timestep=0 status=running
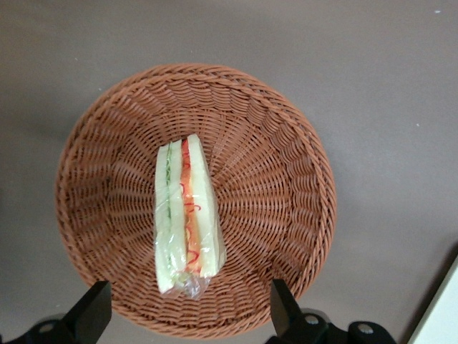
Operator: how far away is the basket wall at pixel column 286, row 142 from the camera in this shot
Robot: about 293 mm
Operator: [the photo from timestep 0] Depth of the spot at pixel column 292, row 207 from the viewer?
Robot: about 326 mm
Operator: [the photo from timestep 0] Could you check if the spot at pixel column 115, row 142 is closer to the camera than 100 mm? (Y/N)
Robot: N
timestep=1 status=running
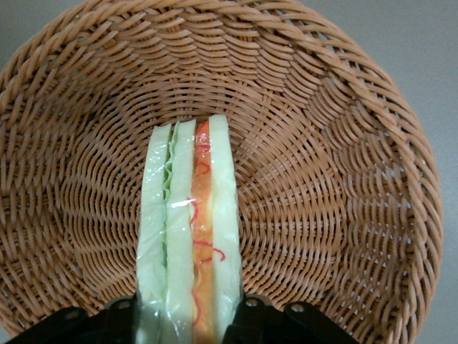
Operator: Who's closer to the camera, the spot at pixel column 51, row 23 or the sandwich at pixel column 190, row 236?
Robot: the sandwich at pixel column 190, row 236
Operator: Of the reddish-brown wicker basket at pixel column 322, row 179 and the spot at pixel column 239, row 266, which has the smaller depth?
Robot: the spot at pixel column 239, row 266
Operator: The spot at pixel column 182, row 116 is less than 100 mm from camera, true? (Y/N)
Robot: N
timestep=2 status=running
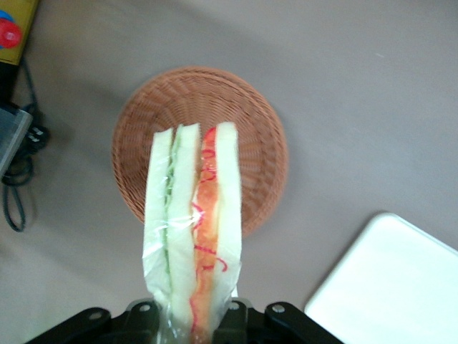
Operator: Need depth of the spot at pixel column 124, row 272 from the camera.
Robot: about 570 mm
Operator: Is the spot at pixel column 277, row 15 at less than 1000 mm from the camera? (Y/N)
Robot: Y
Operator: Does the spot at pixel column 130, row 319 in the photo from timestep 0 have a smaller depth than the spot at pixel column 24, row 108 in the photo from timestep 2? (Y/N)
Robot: Y
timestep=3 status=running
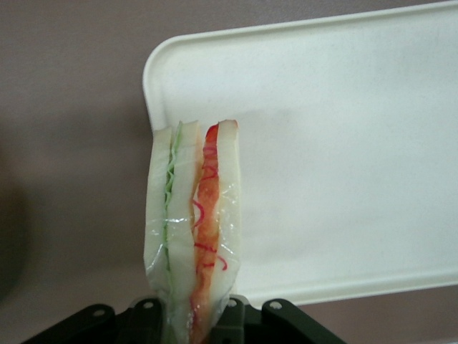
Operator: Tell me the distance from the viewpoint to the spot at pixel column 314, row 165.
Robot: about 252 mm
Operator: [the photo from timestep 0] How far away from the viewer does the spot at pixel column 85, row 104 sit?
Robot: about 325 mm
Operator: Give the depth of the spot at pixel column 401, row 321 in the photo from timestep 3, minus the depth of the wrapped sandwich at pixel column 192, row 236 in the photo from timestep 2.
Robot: 209 mm
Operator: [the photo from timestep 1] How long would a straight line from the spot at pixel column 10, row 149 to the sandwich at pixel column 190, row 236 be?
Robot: about 145 mm
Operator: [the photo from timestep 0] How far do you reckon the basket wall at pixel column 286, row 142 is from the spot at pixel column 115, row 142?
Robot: about 190 mm
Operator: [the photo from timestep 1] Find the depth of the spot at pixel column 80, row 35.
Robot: about 154 mm
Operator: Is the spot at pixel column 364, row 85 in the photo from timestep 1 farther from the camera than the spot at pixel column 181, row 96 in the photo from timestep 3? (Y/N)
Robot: N
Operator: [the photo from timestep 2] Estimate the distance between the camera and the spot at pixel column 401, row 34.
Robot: about 430 mm
